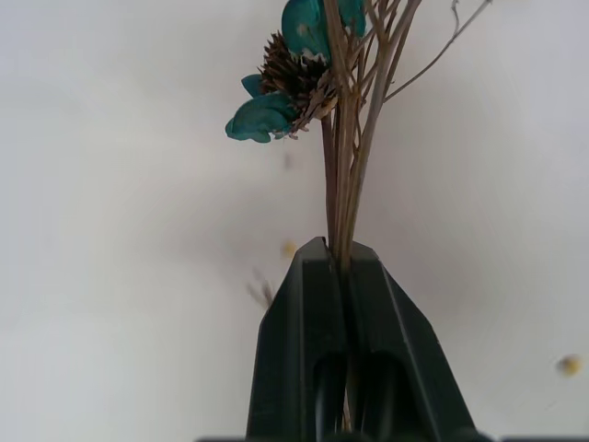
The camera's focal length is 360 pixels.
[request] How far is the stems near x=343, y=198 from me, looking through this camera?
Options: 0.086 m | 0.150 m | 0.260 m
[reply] 0.086 m
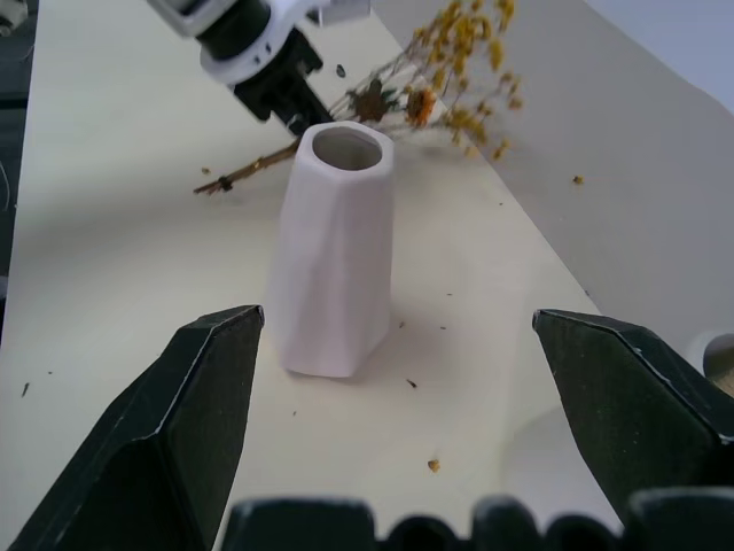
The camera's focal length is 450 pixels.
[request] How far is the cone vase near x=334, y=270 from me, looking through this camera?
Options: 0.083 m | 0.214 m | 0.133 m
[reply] 0.214 m
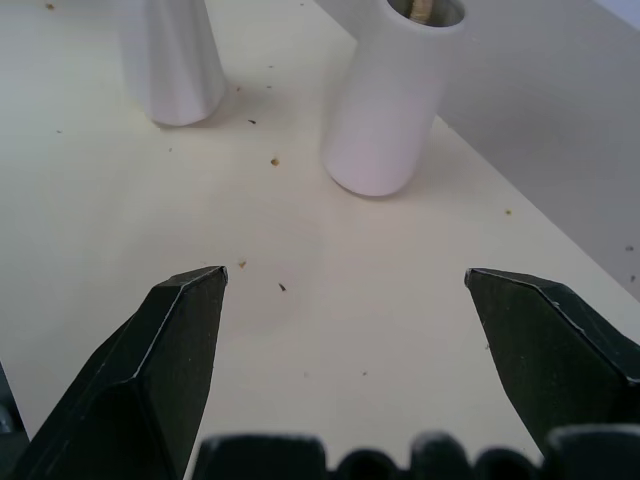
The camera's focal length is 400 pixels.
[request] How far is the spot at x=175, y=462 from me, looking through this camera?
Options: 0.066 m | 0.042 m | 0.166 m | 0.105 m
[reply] 0.066 m
